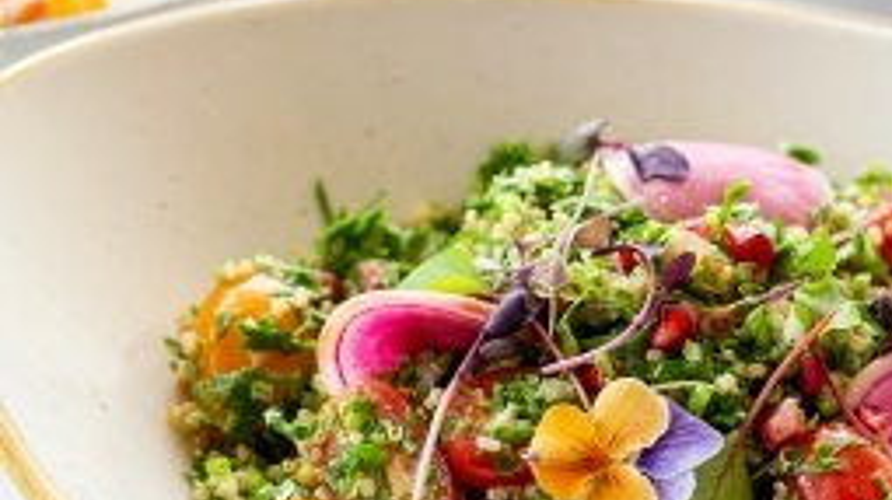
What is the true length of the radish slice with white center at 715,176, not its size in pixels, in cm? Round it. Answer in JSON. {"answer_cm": 4}
